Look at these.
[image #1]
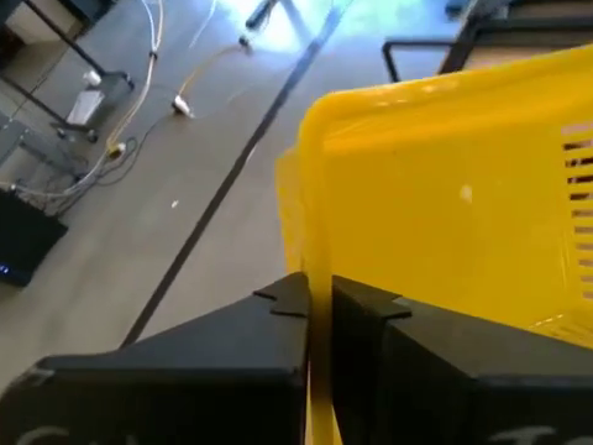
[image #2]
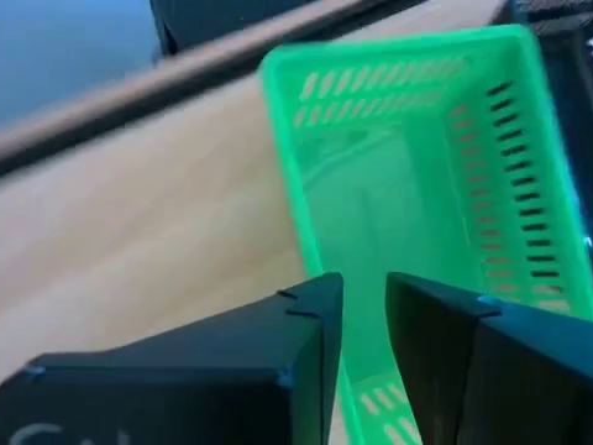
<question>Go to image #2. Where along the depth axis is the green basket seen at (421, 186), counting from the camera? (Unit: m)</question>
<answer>0.22</answer>
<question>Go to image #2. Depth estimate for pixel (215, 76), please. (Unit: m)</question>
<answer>0.22</answer>
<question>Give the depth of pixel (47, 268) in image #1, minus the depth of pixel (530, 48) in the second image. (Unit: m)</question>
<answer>2.03</answer>
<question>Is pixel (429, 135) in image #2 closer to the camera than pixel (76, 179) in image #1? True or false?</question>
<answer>True</answer>
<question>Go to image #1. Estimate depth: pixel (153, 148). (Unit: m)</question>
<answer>2.34</answer>
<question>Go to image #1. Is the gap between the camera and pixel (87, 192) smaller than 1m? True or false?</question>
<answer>False</answer>
